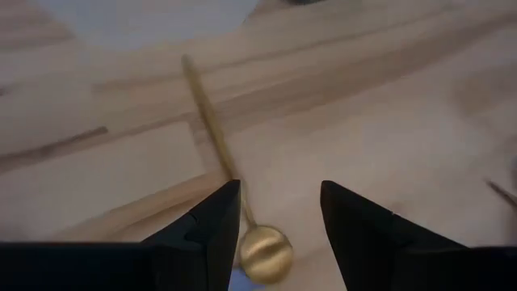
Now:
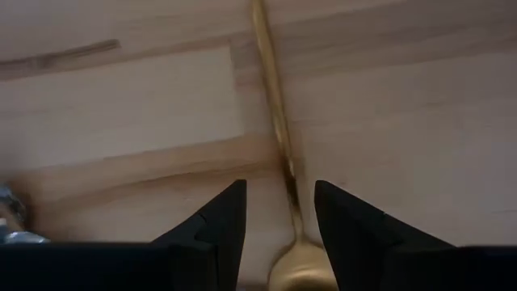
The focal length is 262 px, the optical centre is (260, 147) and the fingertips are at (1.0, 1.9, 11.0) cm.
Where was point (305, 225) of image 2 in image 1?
[253, 215]
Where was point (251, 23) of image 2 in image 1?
[197, 105]
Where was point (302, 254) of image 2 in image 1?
[256, 233]
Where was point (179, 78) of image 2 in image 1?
[155, 145]
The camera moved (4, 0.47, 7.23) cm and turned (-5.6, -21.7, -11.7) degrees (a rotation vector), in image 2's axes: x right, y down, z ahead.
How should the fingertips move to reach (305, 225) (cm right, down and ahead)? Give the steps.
In image 1: (253, 215)
Lens distortion: small
Without the rotation = (253, 215) rotated by (5.6, 21.7, 11.7) degrees = (343, 199)
Shift in x = 343 - 305 = 38 px
Pixels from centre = 343 - 260 = 83 px
Depth = (focal length · move right - pixels from centre · move ahead) / shift = (262 · 4 - 83 · 7.23) / 38 = (1048 - 600.09) / 38 = 447.91 / 38 = 11.8 cm
Right of the camera = (x - centre x) · depth / focal length = (305 - 260) · 11.8 / 262 = 2.0 cm
Down from the camera = (y - centre y) · depth / focal length = (225 - 147) · 11.8 / 262 = 3.5 cm
From the fingertips = (right, down, depth) - fingertips = (2.0, 3.5, 11.8) - (1.0, 1.9, 11.0) = (1.0, 1.6, 0.8) cm
Is that point where the fingertips would close? maybe
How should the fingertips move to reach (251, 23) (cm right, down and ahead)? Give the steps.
In image 1: (197, 105)
Lens distortion: small
Without the rotation = (197, 105) rotated by (5.6, 21.7, 11.7) degrees = (309, 77)
Shift in x = 309 - 251 = 58 px
Pixels from centre = 309 - 260 = 49 px
Depth = (focal length · move right - pixels from centre · move ahead) / shift = (262 · 4 - 49 · 7.23) / 58 = (1048 - 354.27) / 58 = 693.73 / 58 = 12.0 cm
Right of the camera = (x - centre x) · depth / focal length = (251 - 260) · 12.0 / 262 = -0.4 cm
Down from the camera = (y - centre y) · depth / focal length = (23 - 147) · 12.0 / 262 = -5.7 cm
From the fingertips = (right, down, depth) - fingertips = (-0.4, -5.7, 12.0) - (1.0, 1.9, 11.0) = (-1.4, -7.6, 1.0) cm
Is that point where the fingertips would close? no
